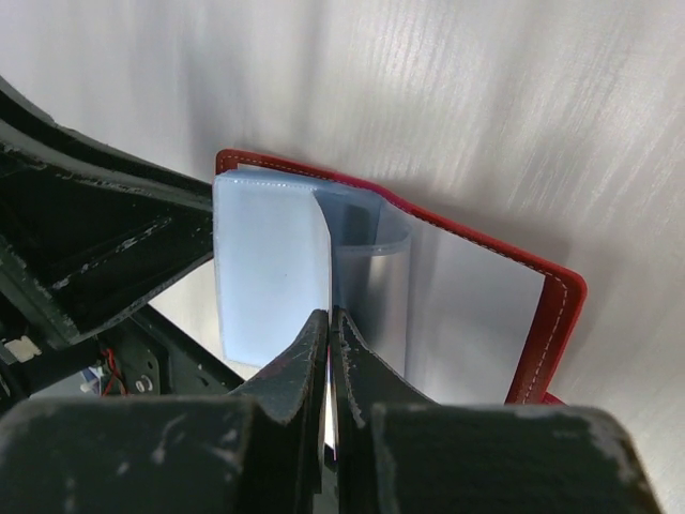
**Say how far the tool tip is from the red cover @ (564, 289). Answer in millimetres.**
I estimate 77 millimetres.

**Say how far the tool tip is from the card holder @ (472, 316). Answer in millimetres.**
I estimate 52 millimetres.

